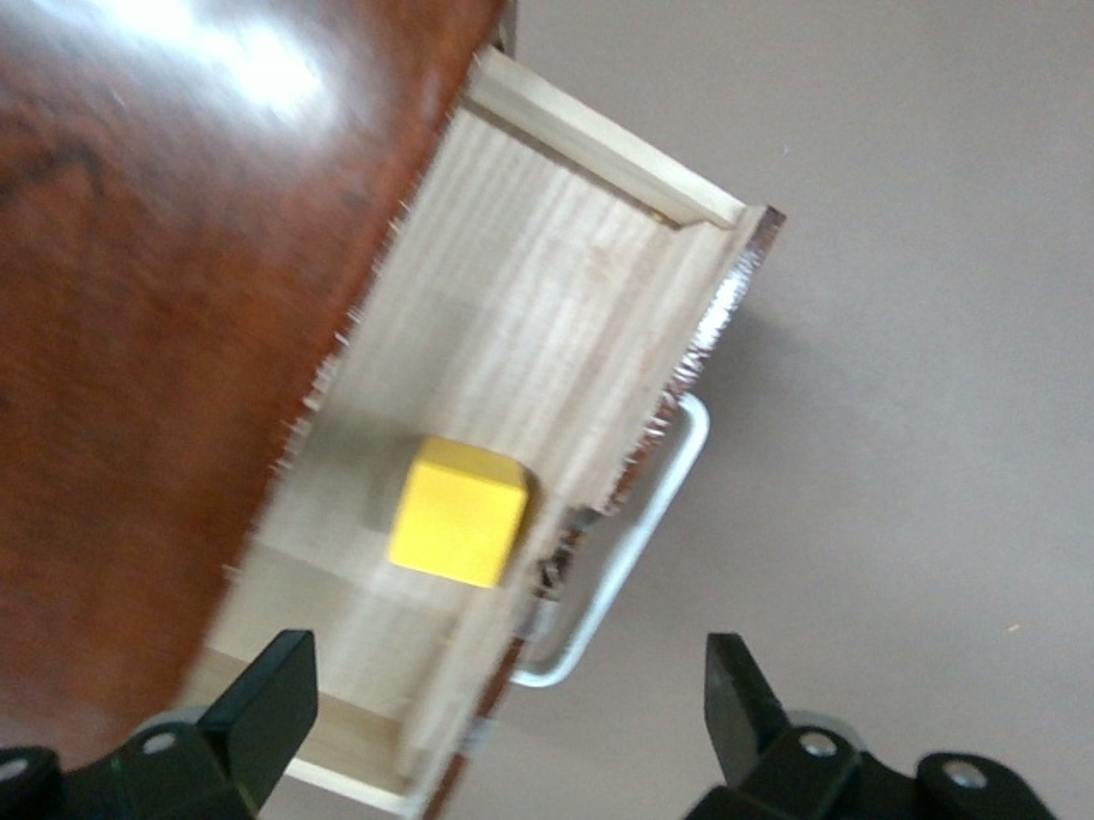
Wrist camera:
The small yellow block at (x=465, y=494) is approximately 2.0in in width.
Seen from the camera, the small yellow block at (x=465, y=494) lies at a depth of 11.2in.
